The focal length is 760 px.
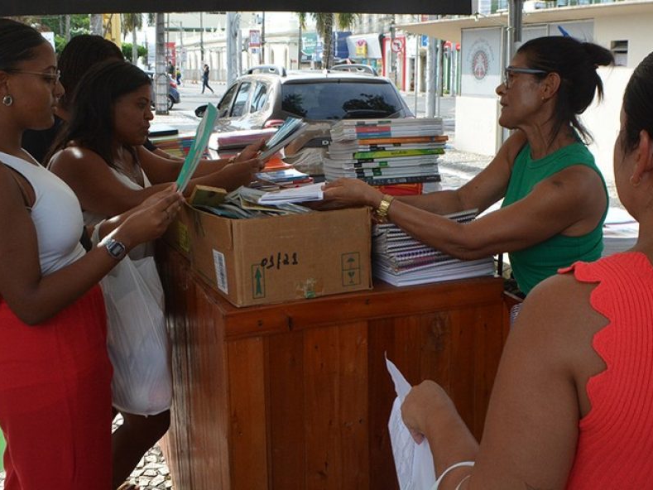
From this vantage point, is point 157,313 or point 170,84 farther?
point 170,84

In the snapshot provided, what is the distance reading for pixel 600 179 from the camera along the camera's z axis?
2.15m

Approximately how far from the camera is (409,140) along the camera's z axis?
98.8 inches

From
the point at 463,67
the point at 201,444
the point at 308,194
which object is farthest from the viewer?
the point at 463,67

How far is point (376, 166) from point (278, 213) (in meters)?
0.60

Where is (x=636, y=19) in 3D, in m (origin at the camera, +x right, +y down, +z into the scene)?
(4.64, -3.37, 11.31)

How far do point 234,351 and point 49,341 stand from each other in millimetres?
511

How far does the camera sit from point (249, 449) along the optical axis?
79.4 inches

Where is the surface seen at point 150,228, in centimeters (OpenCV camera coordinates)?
(-48, -5, 206)

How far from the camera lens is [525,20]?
503 inches

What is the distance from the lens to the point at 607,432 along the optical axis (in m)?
0.97

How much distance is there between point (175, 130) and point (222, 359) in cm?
295

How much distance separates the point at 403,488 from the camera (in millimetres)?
1404

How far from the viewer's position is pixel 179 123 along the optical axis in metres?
23.1

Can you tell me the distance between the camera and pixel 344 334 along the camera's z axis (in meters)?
2.08

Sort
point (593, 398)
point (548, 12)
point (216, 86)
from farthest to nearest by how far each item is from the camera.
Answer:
point (216, 86)
point (548, 12)
point (593, 398)

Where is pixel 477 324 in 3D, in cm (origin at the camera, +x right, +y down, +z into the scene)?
(44, 23, 223)

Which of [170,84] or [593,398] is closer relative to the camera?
[593,398]

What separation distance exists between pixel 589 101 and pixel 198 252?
1.30 metres

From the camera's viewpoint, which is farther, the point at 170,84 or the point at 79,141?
the point at 170,84

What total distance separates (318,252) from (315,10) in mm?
1713

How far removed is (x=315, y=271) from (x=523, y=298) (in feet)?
2.13

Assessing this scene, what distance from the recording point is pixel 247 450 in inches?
79.4
